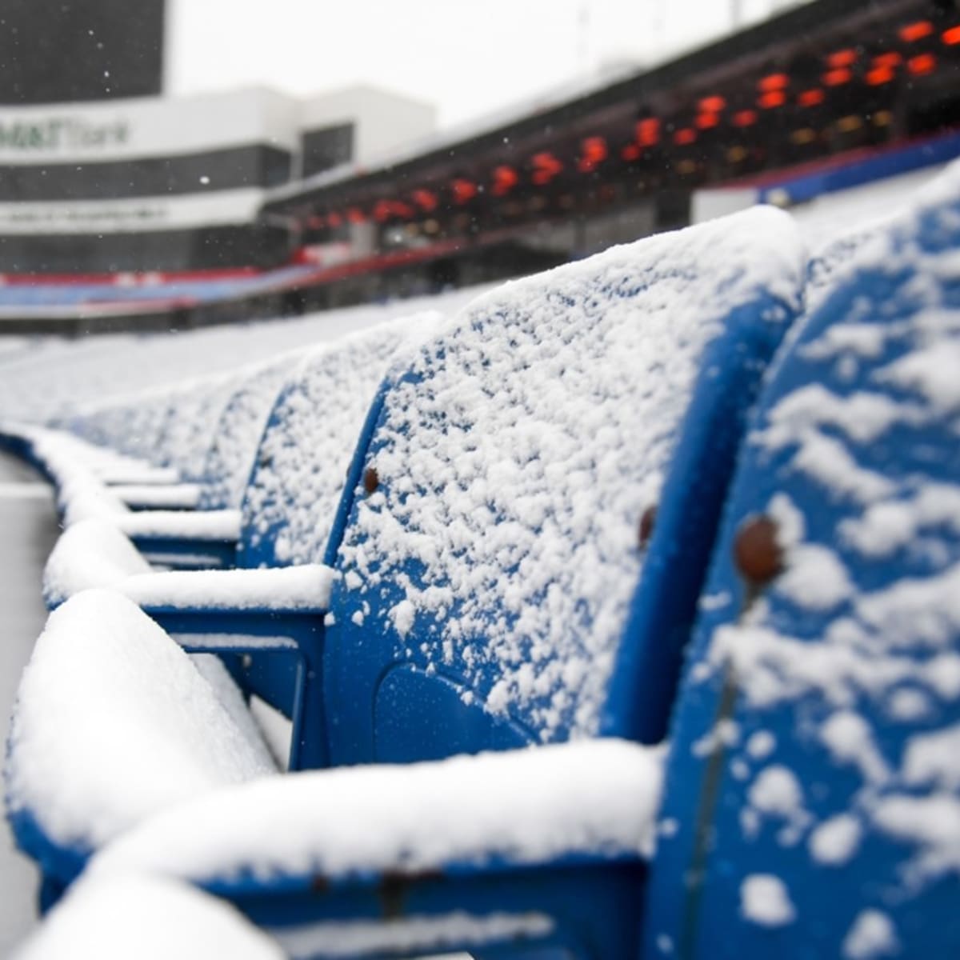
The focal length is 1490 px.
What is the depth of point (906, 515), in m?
0.480
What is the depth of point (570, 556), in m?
0.642
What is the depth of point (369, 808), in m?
0.482
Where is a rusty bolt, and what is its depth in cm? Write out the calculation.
Pixel: (758, 550)
Edges: (757, 514), (759, 586)
Apparent size = √((759 - 757)² + (586 - 514)²) = 72 px
Physical size ≈ 2.4 cm
Distance from the camera = focal length · physical size / apparent size = 1490 · 2.4 / 72 = 49.7 cm
